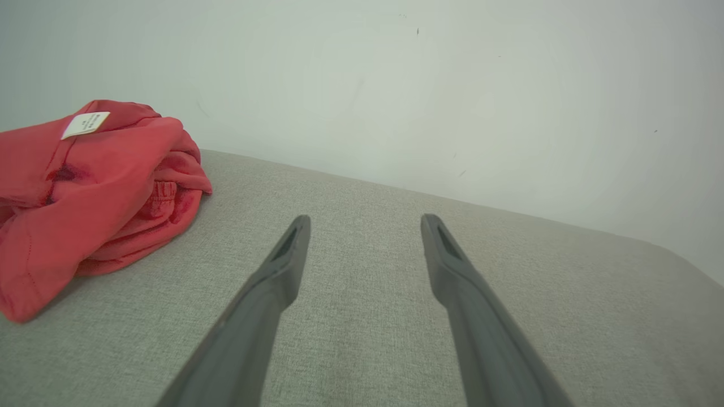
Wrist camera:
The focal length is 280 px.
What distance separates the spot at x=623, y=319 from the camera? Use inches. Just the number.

11.7

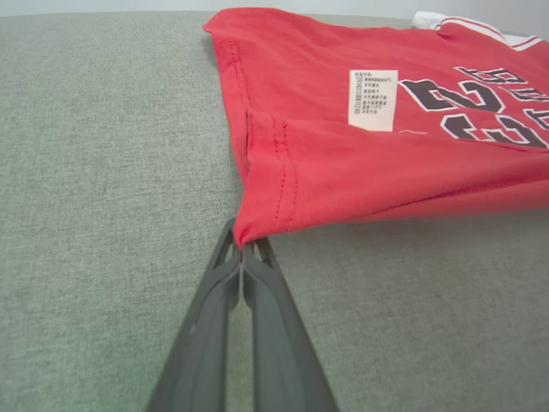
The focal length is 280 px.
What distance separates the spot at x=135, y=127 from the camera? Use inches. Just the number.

6.5

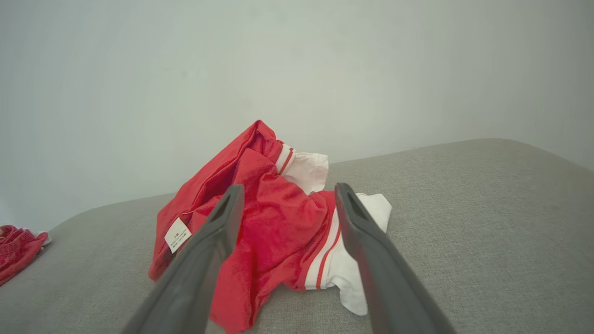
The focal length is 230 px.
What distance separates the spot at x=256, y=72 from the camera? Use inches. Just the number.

21.7

